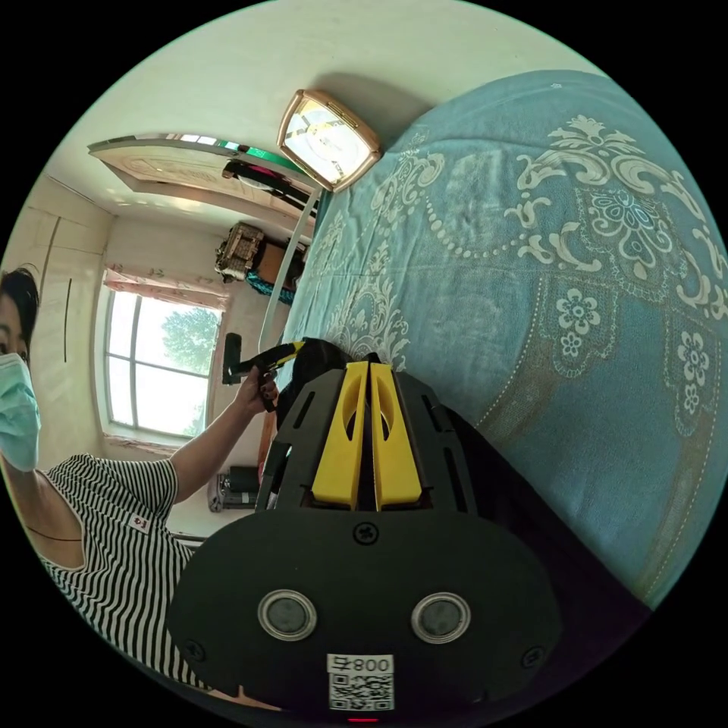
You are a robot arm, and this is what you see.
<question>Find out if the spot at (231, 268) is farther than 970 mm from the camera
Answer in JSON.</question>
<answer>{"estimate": true}</answer>
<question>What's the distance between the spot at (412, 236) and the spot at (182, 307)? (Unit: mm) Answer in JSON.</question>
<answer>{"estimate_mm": 4085}</answer>
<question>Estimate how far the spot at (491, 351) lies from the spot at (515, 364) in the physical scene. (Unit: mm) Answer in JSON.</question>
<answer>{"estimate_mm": 34}</answer>
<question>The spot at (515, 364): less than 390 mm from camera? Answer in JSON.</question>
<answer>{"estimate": true}</answer>
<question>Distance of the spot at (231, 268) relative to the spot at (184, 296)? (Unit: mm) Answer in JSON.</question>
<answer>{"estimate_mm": 1318}</answer>
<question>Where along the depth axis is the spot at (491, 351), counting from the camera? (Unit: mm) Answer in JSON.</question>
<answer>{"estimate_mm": 221}</answer>
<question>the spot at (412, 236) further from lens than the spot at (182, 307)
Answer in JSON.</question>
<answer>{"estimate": false}</answer>
